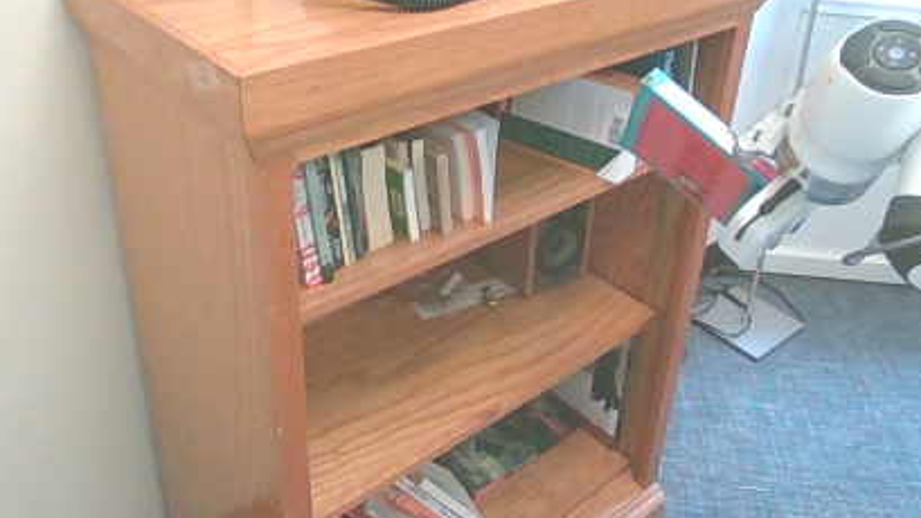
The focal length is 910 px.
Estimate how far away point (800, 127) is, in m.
0.75
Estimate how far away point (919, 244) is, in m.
0.64
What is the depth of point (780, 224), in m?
0.79
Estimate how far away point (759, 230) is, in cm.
79.1
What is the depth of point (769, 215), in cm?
77.7
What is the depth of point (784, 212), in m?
0.79
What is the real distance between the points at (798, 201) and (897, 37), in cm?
18.5
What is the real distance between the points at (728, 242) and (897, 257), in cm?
18.4
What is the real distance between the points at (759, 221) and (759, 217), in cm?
1.1
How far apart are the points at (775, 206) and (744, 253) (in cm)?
6.1
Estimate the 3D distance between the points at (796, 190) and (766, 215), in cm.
3.6
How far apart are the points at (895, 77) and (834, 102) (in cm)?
4.8
